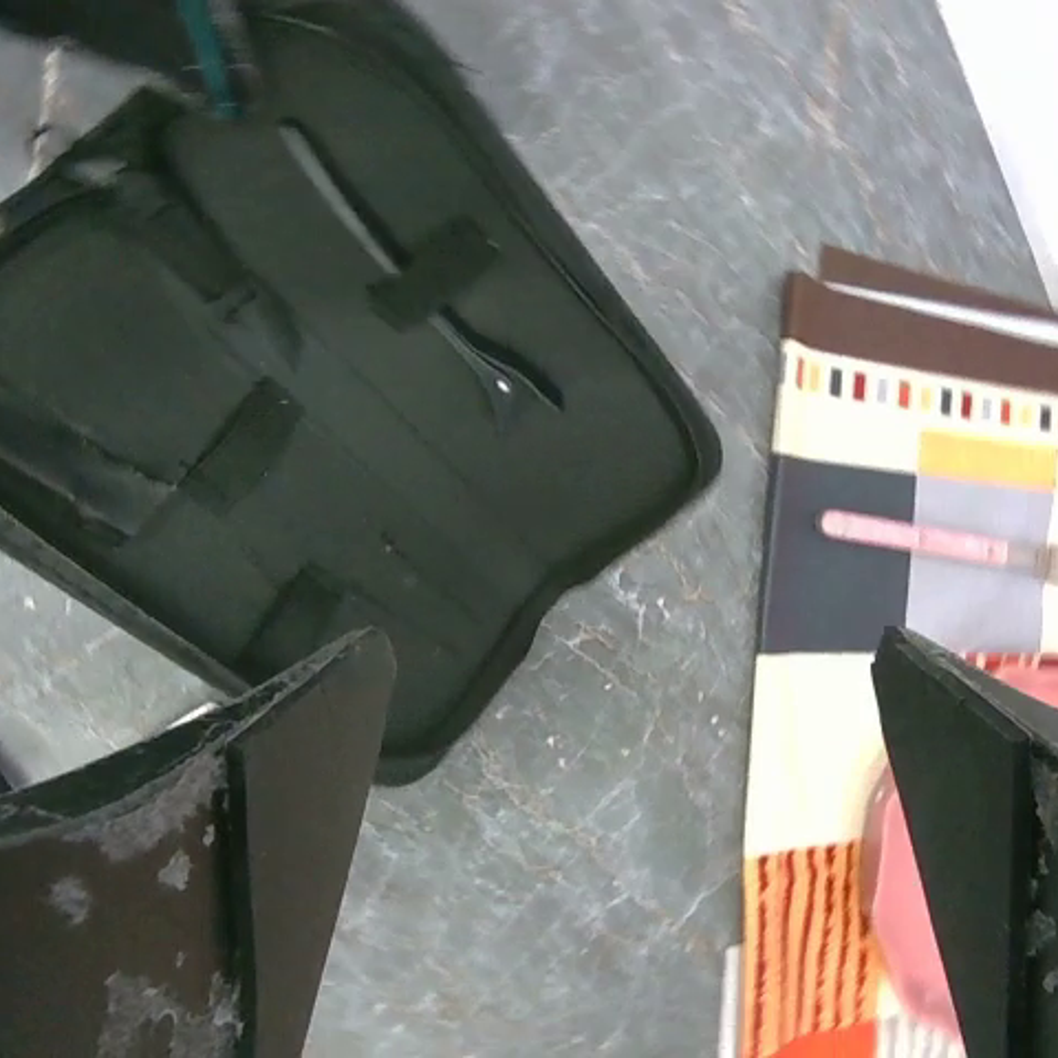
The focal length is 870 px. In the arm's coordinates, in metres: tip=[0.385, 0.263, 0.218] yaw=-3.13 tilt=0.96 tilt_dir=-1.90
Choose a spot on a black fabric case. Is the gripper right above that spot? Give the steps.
Black fabric case: at (267, 419)
Going straight down, the gripper lands at: (416, 595)
Offset right in the image ~ -0.051 m
Offset up in the image ~ 0.062 m
Image right, in the arm's axes = (cos(yaw), sin(yaw)) = (cos(-3.13), sin(-3.13)) = (-1.000, -0.012)
Image up, in the arm's axes = (-sin(yaw), cos(yaw)) = (0.012, -1.000)
Move = offset right * image right + offset up * image up = -0.051 * (-1.000, -0.012) + 0.062 * (0.012, -1.000) = (0.052, -0.061) m
New position = tip + move = (0.385, 0.263) + (0.052, -0.061) = (0.437, 0.202) m
Distance to move = sqrt(0.052**2 + (-0.061)**2) = 0.080 m
Lined up (within 0.02 m)? 0.080 >= 0.02, so no
